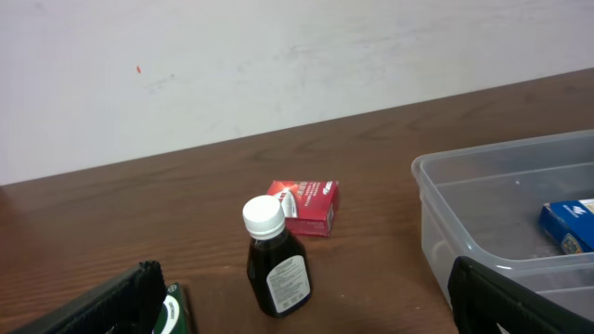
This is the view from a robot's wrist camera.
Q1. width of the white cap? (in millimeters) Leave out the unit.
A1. 29

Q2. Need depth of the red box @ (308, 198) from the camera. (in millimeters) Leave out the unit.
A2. 350

